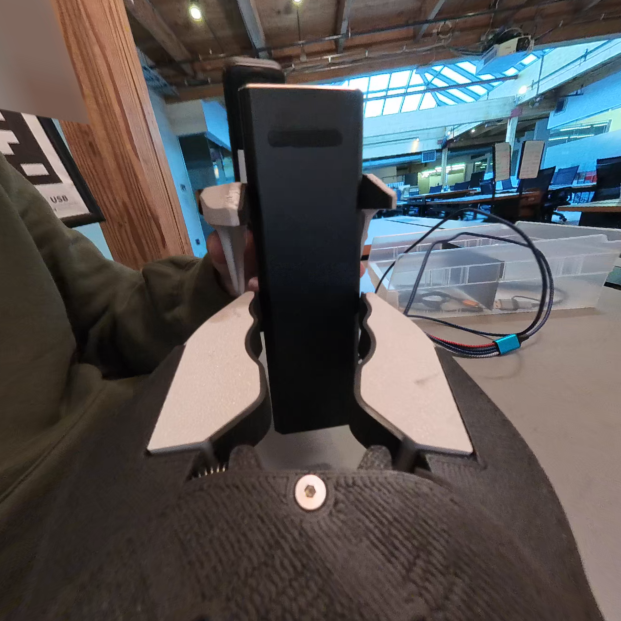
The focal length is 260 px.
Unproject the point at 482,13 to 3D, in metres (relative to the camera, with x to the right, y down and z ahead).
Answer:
(2.269, -3.925, 3.446)

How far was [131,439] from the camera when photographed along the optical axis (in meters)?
0.063

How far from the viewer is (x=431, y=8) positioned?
350.4 cm

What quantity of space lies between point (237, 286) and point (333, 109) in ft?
0.302

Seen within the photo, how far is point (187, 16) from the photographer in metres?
3.472

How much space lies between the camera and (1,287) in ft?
0.717

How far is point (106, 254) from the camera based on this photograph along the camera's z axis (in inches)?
104.02

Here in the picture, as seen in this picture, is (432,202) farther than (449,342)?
Yes

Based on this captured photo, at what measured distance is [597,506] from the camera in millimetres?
146

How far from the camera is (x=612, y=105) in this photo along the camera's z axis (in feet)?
15.923

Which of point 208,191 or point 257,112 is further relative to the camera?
point 208,191

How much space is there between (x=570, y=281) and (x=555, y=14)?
251.70 inches

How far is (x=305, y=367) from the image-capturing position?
135mm

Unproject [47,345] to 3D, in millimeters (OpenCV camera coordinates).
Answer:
(-242, 32, 240)

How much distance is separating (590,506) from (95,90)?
1.051 meters

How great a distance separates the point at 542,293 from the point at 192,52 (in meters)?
5.907

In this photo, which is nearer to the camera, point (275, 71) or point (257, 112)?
point (257, 112)

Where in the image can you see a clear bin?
(504, 268)
